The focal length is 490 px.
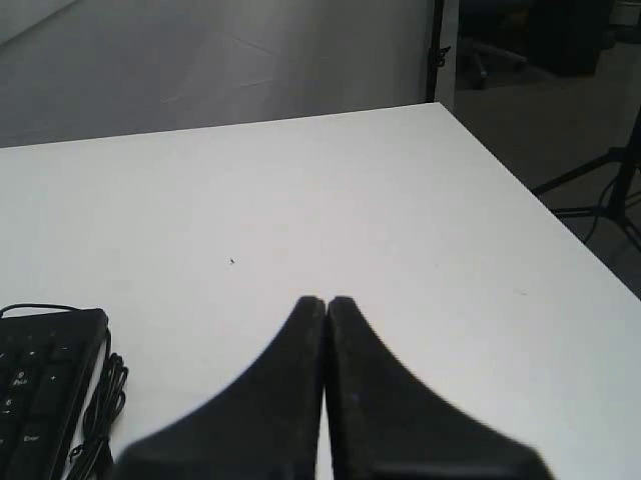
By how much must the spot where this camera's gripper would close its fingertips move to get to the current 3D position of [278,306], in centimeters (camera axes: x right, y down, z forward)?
(-3.2, 3.0, 24.4)

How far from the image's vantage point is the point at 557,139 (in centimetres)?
196.0

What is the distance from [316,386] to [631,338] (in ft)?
1.07

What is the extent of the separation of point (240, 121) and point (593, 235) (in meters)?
1.12

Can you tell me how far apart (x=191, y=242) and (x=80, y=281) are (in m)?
0.09

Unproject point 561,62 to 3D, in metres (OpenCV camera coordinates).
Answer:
(1.170, -0.763, 2.413)

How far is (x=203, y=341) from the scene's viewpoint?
13.45 inches

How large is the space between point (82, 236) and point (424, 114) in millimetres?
408

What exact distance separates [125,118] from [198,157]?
371 mm

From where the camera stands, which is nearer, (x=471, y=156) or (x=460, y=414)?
(x=460, y=414)

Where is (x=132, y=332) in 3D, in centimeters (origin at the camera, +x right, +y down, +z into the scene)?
(-13.2, 8.0, 35.1)

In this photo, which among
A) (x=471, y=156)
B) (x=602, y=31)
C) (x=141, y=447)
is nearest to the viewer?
(x=141, y=447)

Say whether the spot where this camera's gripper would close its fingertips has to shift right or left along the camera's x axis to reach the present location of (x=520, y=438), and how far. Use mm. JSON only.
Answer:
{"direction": "right", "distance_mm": 109}

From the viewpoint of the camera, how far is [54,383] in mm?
288

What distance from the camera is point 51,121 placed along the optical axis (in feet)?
2.67

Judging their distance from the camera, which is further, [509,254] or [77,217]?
[77,217]

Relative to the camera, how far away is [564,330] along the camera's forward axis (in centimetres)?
33.4

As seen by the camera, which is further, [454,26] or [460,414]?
[454,26]

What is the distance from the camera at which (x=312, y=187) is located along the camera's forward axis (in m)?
0.49

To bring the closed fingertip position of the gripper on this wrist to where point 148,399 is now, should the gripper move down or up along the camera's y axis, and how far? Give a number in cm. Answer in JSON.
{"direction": "down", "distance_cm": 7.7}

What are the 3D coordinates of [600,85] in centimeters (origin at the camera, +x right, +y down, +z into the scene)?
(134.8, -64.6, 239.4)

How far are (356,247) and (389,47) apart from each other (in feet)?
2.12

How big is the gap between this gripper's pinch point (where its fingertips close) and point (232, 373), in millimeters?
217

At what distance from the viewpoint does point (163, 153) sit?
1.851ft

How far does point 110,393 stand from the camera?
29.3cm

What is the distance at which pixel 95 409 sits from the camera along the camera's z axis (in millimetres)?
286

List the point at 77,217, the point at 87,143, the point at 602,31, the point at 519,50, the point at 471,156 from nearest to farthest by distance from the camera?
the point at 77,217 → the point at 471,156 → the point at 87,143 → the point at 602,31 → the point at 519,50
